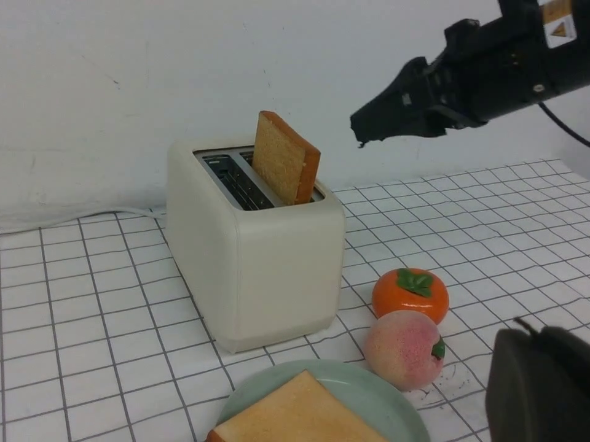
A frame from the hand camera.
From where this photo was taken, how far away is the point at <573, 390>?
Approximately 9.0 cm.
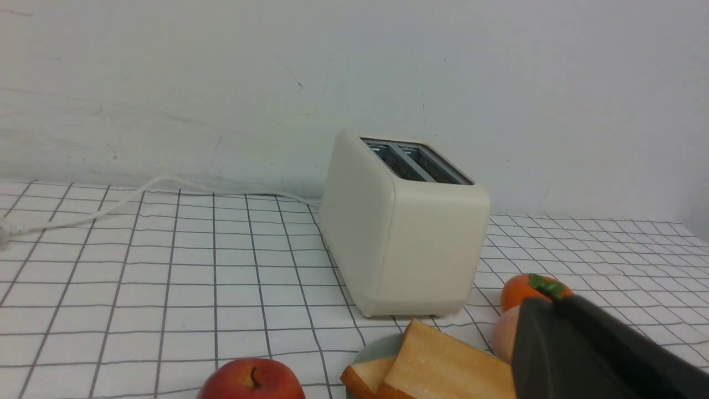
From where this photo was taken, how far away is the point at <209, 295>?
Approximately 51.3 cm.
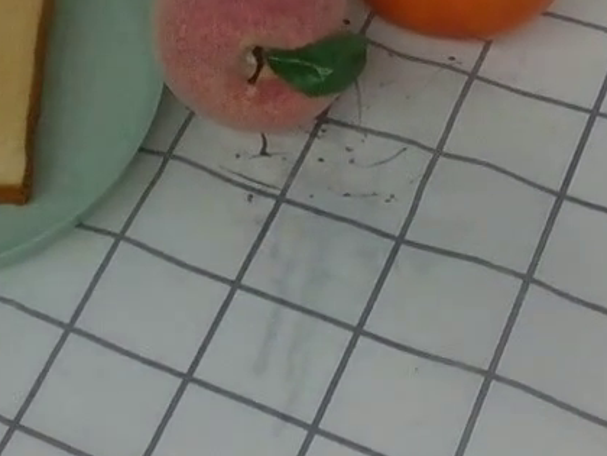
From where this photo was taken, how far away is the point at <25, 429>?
Approximately 45.1 cm.
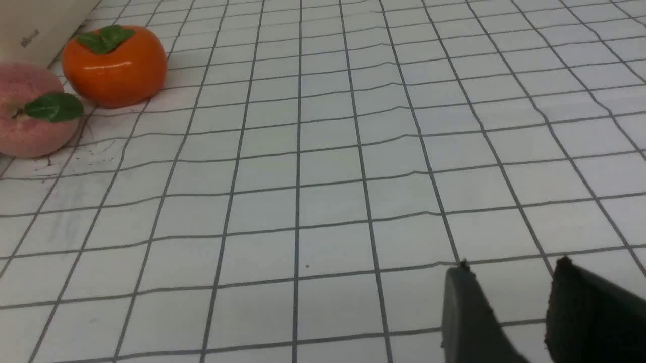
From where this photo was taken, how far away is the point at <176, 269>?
Approximately 28.7 cm.
